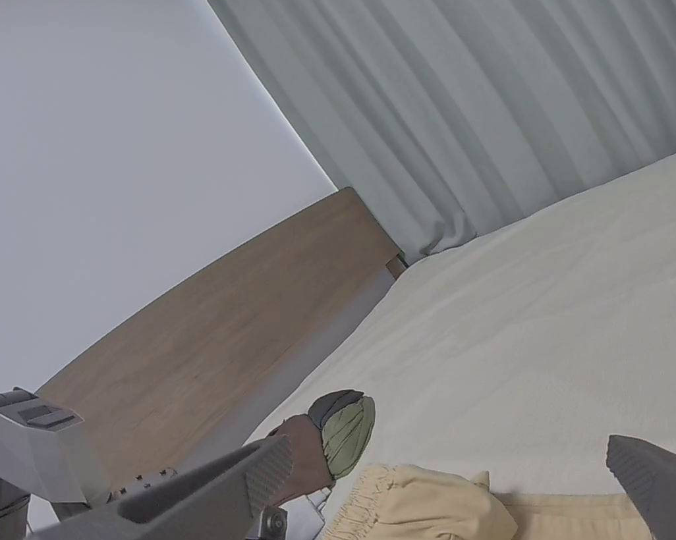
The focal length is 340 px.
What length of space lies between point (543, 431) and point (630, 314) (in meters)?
0.211

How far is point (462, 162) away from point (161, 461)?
137.8cm

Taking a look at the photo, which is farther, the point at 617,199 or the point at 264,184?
the point at 264,184

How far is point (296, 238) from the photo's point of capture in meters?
1.364

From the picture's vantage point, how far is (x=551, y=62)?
31.19 inches

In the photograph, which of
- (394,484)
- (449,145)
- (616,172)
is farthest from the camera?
(449,145)

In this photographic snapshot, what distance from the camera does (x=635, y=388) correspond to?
256 millimetres

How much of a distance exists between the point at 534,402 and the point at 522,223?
0.851 m

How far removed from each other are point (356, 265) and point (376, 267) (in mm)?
98

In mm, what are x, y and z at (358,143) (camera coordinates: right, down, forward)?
(70, -532, 1410)

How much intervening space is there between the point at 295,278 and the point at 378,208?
0.482m

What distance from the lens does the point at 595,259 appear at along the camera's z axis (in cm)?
52.6

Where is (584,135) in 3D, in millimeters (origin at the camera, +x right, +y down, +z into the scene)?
(739, -437, 833)

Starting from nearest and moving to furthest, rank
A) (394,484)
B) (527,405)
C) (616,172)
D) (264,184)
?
1. (394,484)
2. (527,405)
3. (616,172)
4. (264,184)

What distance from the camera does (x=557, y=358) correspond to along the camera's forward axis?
0.395m

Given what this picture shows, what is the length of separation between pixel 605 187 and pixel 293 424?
3.536 feet

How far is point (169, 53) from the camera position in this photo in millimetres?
1387

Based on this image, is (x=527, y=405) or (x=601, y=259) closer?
(x=527, y=405)

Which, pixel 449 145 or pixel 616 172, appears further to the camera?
pixel 449 145

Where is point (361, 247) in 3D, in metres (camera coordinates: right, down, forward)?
(0.098, -0.098, 1.491)

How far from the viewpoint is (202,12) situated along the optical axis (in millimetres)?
1542

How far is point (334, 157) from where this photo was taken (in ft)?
4.879

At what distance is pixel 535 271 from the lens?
668mm
